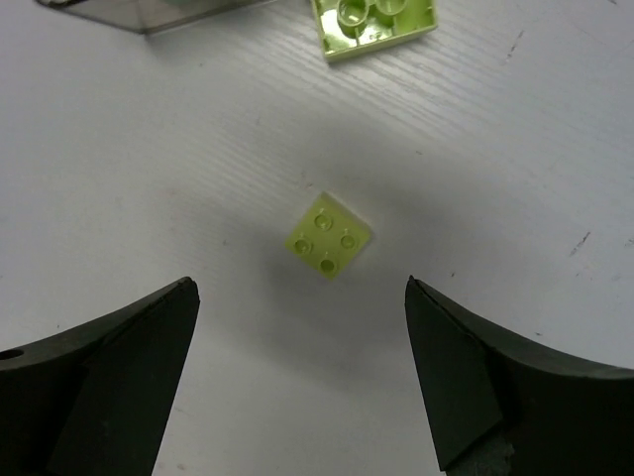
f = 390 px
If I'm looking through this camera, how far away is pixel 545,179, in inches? 7.5 inches
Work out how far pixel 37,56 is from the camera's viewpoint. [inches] 7.7 inches
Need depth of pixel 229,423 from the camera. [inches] 10.3 inches
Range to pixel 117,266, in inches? 9.1 inches
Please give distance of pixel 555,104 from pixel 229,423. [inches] 10.5 inches
